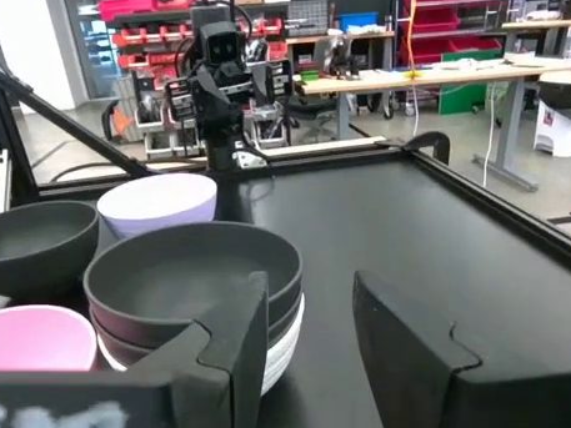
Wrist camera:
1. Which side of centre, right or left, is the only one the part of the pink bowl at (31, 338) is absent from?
right
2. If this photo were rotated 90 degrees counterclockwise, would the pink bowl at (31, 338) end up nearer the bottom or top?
bottom
